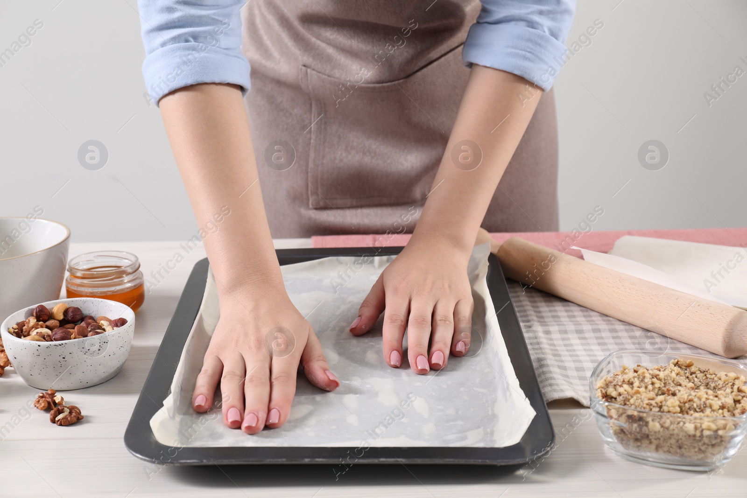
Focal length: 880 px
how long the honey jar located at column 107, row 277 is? 7.1 cm
